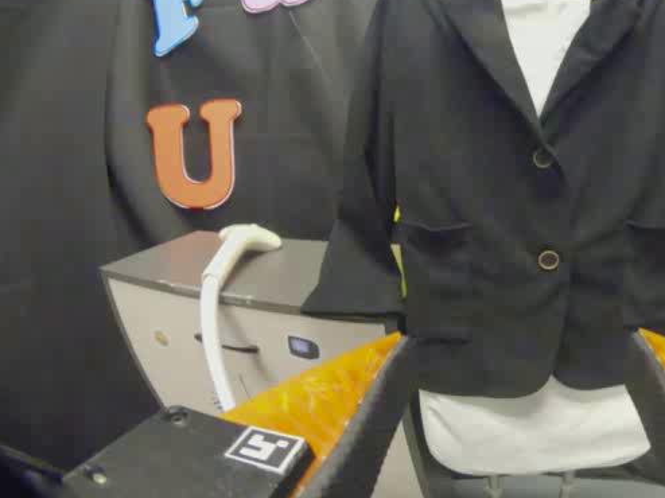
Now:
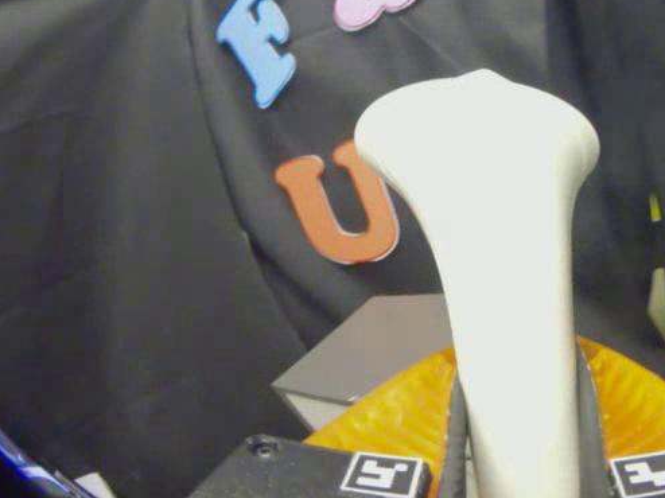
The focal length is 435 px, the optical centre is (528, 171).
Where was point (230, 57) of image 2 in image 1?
[149, 6]
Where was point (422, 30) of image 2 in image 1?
[302, 26]
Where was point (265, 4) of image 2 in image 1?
out of view
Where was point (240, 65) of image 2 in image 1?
[154, 15]
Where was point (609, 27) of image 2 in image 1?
[395, 39]
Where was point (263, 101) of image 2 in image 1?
[160, 50]
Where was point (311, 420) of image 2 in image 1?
[128, 303]
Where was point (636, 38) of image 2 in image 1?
[406, 47]
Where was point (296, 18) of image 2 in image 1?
out of view
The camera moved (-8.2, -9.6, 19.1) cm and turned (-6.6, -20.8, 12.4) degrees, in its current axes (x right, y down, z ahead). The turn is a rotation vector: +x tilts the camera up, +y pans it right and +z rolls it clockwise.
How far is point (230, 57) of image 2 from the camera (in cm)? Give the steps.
Match in image 1: (149, 6)
Lens distortion: too large to triangulate
Depth ≈ 79.9 cm
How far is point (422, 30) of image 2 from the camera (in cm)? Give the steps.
Match in image 1: (302, 26)
Lens distortion: too large to triangulate
Depth ≈ 71.0 cm
